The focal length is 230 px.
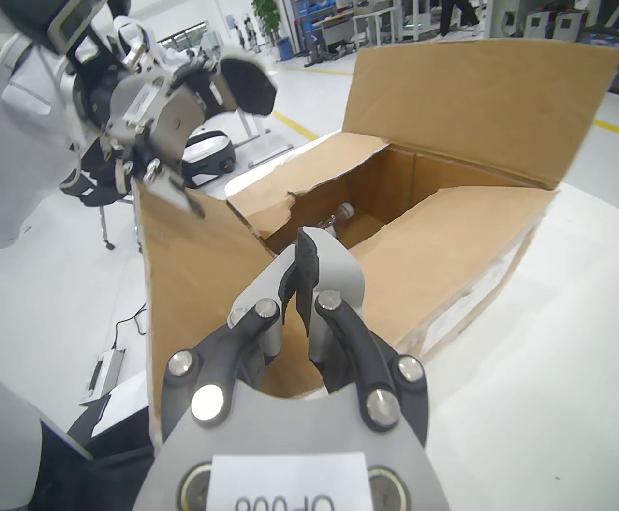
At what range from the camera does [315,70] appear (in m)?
4.148

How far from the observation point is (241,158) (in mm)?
2399

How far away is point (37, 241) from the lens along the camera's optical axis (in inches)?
98.21

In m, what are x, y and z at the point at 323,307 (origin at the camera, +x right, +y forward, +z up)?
(0.009, 0.083, -0.020)

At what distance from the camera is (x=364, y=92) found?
1.162ft

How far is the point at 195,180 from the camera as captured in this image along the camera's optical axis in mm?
2205

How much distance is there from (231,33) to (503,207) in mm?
7997

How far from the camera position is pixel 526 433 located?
203 millimetres

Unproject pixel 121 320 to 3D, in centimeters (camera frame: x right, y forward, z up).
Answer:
(-103.3, 135.9, -40.7)

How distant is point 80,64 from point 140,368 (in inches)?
51.57

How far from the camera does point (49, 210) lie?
9.851 ft

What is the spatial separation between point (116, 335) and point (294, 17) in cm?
649.9

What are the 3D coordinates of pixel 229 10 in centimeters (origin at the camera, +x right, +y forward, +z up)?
(-159.9, 528.6, 596.8)

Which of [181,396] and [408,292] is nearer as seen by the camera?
[181,396]

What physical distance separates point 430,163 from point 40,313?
99.99 inches

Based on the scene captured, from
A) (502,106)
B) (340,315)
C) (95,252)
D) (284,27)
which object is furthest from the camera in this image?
(284,27)

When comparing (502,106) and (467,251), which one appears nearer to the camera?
(467,251)

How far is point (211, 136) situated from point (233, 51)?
229.0 centimetres

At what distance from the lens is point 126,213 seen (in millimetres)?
2292

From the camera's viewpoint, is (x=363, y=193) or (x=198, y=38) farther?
(x=198, y=38)

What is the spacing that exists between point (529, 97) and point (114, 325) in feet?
5.986

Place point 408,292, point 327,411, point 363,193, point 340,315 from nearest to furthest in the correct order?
point 327,411
point 340,315
point 408,292
point 363,193

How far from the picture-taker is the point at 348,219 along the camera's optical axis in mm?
446
